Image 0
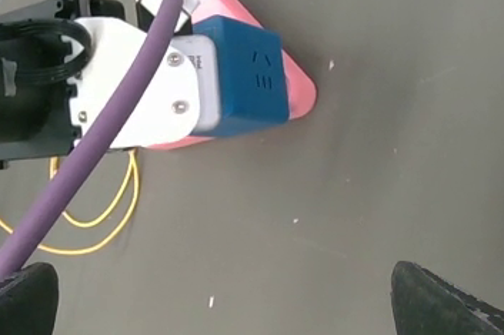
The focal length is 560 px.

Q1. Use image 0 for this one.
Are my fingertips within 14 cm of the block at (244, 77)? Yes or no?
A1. No.

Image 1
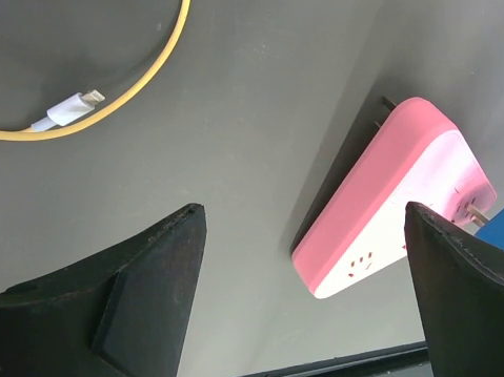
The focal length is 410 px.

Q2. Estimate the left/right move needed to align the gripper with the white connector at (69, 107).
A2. 8.9 cm left.

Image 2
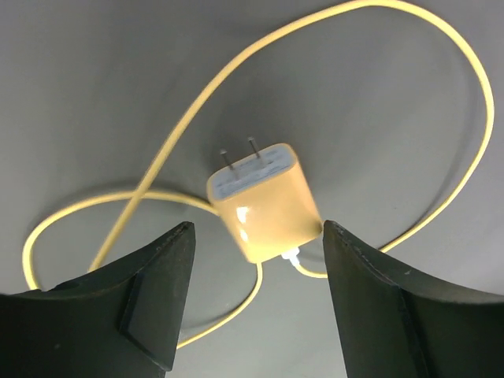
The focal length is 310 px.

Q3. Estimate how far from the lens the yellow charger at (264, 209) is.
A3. 13.4 cm.

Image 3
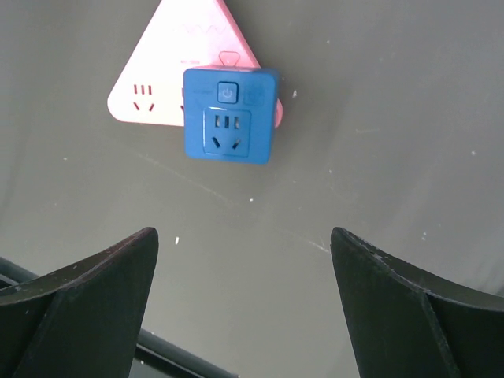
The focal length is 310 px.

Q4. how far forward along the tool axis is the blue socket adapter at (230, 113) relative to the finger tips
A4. 8.5 cm.

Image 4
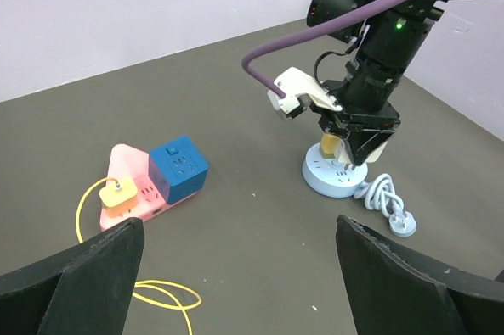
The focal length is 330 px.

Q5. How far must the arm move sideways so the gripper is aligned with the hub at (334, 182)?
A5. 14.7 cm right.

